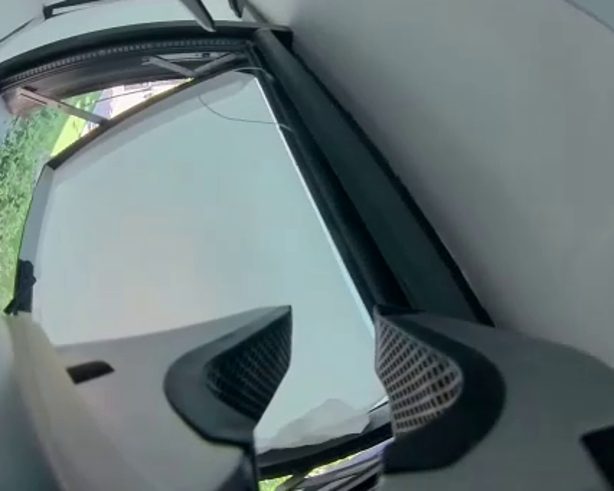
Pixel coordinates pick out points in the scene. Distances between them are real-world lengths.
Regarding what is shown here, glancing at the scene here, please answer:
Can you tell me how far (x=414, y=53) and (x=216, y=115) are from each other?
462mm

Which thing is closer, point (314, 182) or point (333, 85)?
point (314, 182)

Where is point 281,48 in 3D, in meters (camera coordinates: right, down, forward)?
(-0.069, -0.432, 0.362)

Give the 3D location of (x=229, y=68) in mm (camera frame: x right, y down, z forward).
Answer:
(-228, -471, 463)

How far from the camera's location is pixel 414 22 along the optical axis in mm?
179

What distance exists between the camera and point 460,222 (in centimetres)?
24.6

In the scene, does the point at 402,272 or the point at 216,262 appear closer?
the point at 402,272

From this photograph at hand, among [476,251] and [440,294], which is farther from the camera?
[476,251]

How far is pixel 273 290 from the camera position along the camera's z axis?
0.330 m

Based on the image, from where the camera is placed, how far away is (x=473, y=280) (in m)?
0.252

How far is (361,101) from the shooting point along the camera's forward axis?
0.336 m

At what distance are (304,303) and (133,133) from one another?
63.1 cm

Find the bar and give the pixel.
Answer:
(346, 182)

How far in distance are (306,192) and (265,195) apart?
73 millimetres

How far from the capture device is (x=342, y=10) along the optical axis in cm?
27.5

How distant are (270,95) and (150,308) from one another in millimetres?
420

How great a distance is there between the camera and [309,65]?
44.4 centimetres

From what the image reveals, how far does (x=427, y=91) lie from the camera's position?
0.216 m
